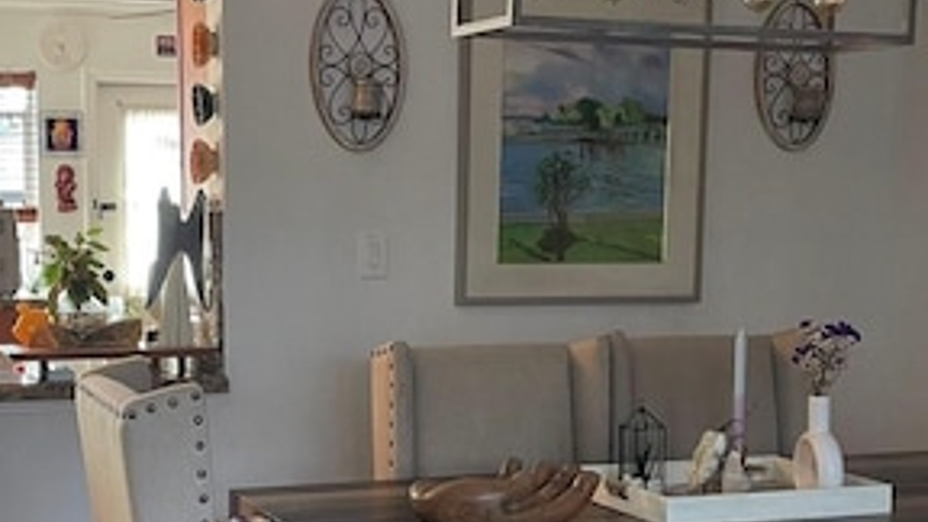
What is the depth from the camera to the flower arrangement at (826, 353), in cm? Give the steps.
Edges: (826, 321), (826, 396)
Real span across the line of sight ≈ 14.1 cm
Span in pixels = 396 − 321 = 75 px
Focal length ≈ 1560 px
Distance from the camera = focal length × real span / span in pixels = 1560 × 14.1 / 75 = 293.3 cm
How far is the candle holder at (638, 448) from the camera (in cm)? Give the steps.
Edges: (646, 405), (636, 480)
Real span across the line of sight ≈ 17.7 cm
Span in pixels = √((646 − 636)² + (480 − 405)²) = 76 px
Distance from the camera = focal length × real span / span in pixels = 1560 × 17.7 / 76 = 363.3 cm
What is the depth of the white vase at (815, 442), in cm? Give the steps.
Edges: (812, 395), (821, 489)
Real span across the line of sight ≈ 17.9 cm
Span in pixels = √((821 − 812)² + (489 − 395)²) = 94 px
Distance from the camera = focal length × real span / span in pixels = 1560 × 17.9 / 94 = 297.1 cm
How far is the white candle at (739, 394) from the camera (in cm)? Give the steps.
Edges: (741, 328), (737, 459)
Real span across the line of sight ≈ 24.6 cm
Span in pixels = √((741 − 737)² + (459 − 328)²) = 131 px
Distance from the camera = focal length × real span / span in pixels = 1560 × 24.6 / 131 = 292.9 cm
